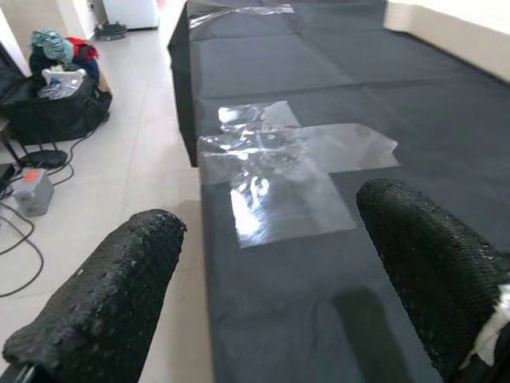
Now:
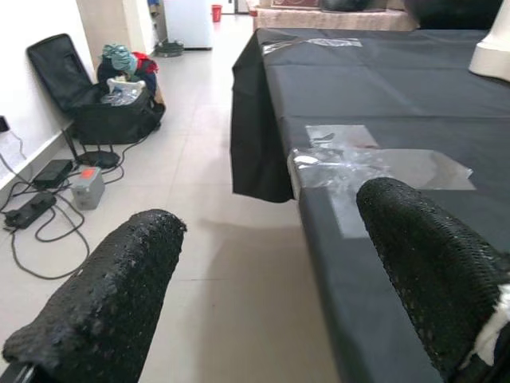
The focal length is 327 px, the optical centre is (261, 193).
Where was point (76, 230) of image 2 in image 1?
[26, 239]
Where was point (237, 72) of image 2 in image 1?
[174, 50]
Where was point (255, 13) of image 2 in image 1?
out of view
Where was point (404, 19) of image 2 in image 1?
out of view
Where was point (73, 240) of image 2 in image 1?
[24, 250]
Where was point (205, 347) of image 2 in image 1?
[177, 342]
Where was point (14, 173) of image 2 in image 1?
out of view
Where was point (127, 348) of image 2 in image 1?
on the gripper
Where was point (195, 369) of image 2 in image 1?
[168, 366]
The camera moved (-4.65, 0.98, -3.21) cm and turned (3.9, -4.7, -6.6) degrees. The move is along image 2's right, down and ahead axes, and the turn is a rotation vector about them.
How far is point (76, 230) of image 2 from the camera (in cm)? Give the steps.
Match in image 1: (26, 239)
Lens distortion: small
Corrected for the turn = (26, 239) rotated by (-3.9, 4.7, 6.6) degrees = (58, 234)
Disparity in x = 58 - 76 = -18 px
Pixels from centre = 58 - 261 = -203 px
Depth = (focal length * move right - pixels from centre * move ahead) / disparity = (327 * (-4.65) - (-203) * (-3.21)) / (-18) = (-1520.55 - 651.63) / (-18) = -2172.18 / (-18) = 120.7 cm
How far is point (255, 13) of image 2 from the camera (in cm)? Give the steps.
Match in image 1: out of view, so can't triangulate
Depth by eye ≈ 115.4 cm
